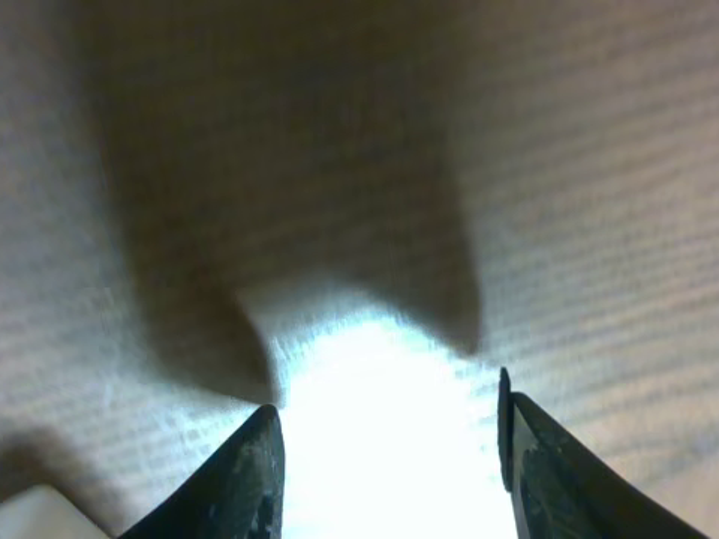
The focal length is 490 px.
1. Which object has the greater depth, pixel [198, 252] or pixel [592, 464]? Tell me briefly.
Pixel [198, 252].
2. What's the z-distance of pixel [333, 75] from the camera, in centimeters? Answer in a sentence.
It's 8.4 cm away.
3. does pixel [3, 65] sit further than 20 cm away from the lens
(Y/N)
N.
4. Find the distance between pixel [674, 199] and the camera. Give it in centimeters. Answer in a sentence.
I'd estimate 10.0 cm.
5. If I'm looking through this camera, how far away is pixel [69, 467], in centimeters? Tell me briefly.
Roughly 10.6 cm from the viewpoint.
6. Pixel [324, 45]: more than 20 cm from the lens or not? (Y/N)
N.
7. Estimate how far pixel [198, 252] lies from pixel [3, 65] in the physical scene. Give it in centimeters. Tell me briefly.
Around 4.1 cm.
